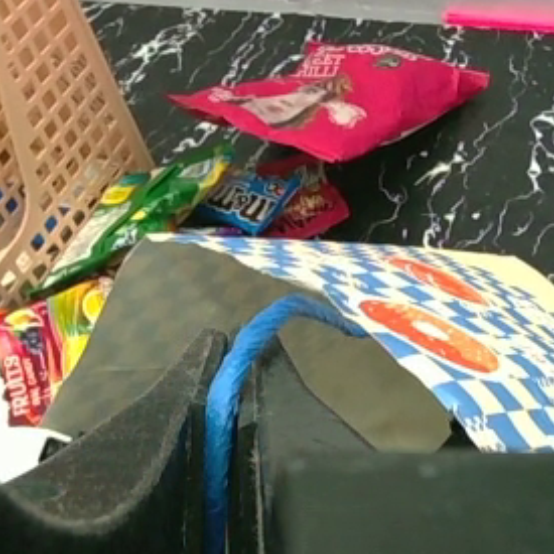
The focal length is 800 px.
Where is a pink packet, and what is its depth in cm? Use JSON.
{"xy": [349, 101], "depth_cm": 63.0}
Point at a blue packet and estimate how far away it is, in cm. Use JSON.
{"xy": [246, 202], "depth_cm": 67.6}
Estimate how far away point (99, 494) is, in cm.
7.3
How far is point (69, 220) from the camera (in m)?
0.676
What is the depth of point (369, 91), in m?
0.646
